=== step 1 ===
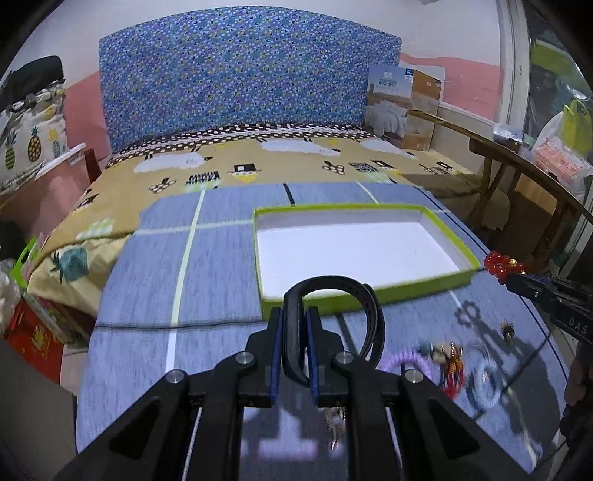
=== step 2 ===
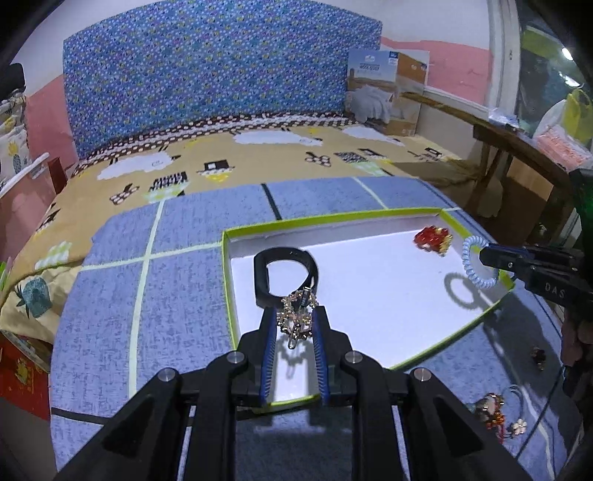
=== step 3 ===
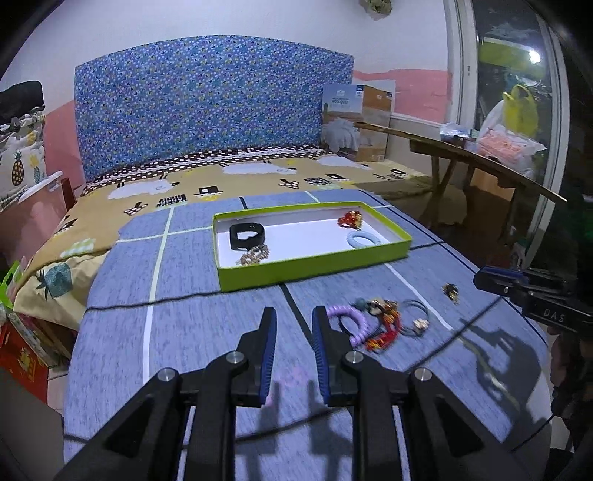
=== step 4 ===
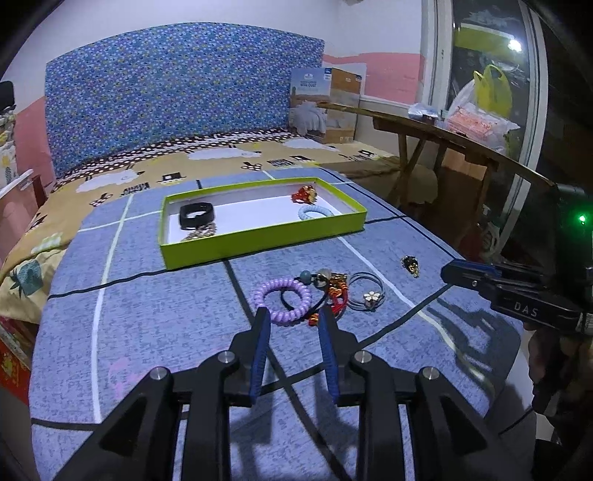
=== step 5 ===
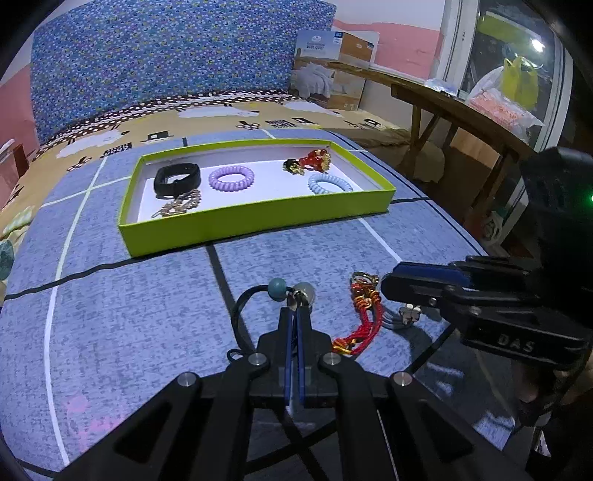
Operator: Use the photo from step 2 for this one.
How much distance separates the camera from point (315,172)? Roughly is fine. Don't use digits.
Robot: fifty-six centimetres
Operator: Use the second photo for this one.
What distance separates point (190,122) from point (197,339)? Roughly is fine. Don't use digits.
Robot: one hundred twenty-four centimetres
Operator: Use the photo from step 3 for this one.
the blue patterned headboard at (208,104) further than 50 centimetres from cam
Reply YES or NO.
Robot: YES
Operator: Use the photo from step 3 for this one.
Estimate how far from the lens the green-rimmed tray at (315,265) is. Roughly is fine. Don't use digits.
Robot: twenty-seven centimetres
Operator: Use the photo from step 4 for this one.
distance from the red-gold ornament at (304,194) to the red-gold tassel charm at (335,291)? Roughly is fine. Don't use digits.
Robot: twenty-one centimetres
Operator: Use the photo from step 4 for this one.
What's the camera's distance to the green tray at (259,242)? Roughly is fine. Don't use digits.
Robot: twenty-six centimetres
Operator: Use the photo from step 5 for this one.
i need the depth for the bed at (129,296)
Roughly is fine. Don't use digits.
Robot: thirteen centimetres
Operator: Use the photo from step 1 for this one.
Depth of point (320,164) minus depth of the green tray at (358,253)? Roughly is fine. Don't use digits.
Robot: forty-seven centimetres
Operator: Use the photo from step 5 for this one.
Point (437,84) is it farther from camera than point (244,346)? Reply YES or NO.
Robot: YES
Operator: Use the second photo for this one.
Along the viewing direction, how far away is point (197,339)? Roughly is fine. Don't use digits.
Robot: fifteen centimetres
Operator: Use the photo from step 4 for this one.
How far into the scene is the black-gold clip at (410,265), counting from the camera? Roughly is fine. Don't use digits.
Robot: twenty-seven centimetres
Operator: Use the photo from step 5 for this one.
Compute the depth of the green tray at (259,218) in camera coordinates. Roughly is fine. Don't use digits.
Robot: eighteen centimetres
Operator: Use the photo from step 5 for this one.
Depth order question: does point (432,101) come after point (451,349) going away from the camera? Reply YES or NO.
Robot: YES
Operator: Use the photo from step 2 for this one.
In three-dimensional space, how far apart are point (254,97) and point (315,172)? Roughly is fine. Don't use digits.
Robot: eighty-seven centimetres
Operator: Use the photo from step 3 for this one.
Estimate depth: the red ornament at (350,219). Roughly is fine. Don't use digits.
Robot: thirty-nine centimetres
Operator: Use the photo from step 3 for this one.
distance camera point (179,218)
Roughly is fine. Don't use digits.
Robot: forty centimetres
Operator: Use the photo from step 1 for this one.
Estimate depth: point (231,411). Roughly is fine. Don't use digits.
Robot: five centimetres
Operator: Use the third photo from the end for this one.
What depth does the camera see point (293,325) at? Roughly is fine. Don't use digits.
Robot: twenty-two centimetres
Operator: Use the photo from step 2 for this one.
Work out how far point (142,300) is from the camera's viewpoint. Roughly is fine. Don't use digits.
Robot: seventeen centimetres
